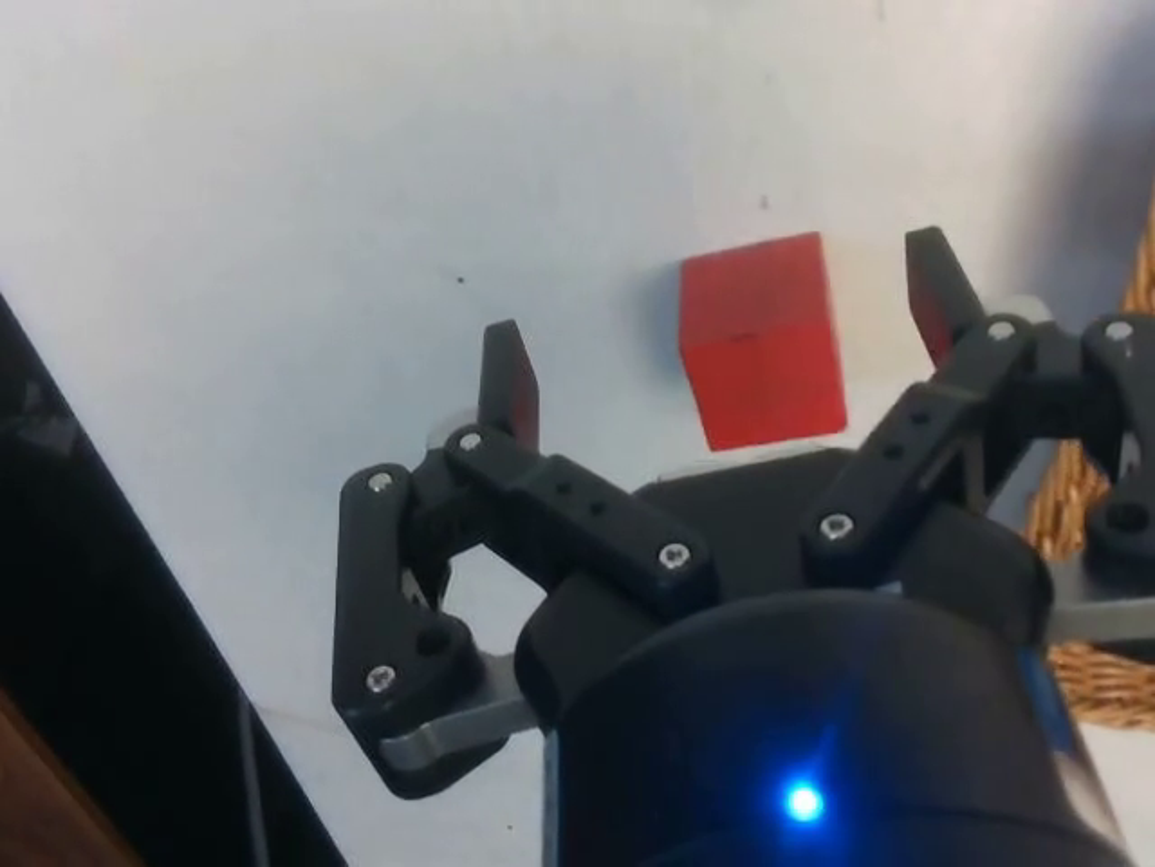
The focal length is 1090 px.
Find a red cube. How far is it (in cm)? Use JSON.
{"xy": [755, 320], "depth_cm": 35.0}
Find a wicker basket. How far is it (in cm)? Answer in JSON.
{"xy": [1108, 687], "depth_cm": 44.2}
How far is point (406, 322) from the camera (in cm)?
42.1
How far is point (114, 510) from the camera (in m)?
0.521
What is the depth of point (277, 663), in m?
0.588
